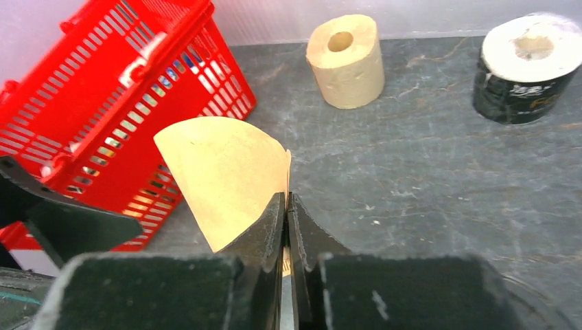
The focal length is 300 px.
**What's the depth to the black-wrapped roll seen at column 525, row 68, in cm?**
33.9 centimeters

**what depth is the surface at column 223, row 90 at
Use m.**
0.528 meters

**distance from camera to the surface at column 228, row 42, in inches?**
28.9 inches

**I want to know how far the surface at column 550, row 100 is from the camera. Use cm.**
36.2 centimeters

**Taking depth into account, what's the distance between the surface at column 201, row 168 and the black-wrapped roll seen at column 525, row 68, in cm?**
38.1 centimeters

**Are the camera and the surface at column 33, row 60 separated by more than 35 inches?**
nope

